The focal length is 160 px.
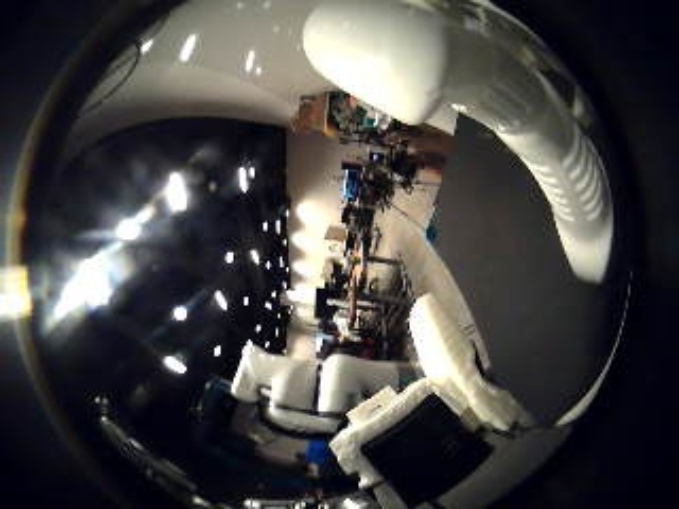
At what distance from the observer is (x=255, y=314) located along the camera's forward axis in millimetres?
5443

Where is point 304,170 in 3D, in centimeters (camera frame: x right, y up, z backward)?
(-123.8, 304.2, -555.0)

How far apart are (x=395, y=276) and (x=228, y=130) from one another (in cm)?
495.7

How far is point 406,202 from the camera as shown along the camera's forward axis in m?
2.745

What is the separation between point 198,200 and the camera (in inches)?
102.34

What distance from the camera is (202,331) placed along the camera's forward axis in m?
2.955

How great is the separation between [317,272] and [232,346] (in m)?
4.631

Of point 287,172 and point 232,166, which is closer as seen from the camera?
point 232,166

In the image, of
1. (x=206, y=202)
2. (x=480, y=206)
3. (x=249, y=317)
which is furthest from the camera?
(x=249, y=317)

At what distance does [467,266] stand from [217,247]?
4.536 meters

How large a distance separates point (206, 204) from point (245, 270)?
242.8 centimetres

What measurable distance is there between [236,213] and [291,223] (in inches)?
114.44

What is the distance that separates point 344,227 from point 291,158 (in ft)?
11.271

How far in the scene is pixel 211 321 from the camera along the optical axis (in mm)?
3293

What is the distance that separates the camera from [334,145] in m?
4.891

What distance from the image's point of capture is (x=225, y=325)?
3.866 meters

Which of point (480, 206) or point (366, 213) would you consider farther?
point (366, 213)

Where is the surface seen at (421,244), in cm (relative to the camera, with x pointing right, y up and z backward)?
(111.8, 9.4, -200.3)

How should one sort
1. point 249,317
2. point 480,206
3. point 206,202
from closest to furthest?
point 480,206 → point 206,202 → point 249,317

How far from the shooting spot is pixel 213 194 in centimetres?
296.4

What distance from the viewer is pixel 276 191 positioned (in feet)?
18.266

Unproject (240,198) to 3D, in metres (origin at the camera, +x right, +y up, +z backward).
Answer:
(-2.673, 1.486, -3.894)

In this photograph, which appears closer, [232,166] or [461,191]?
[461,191]
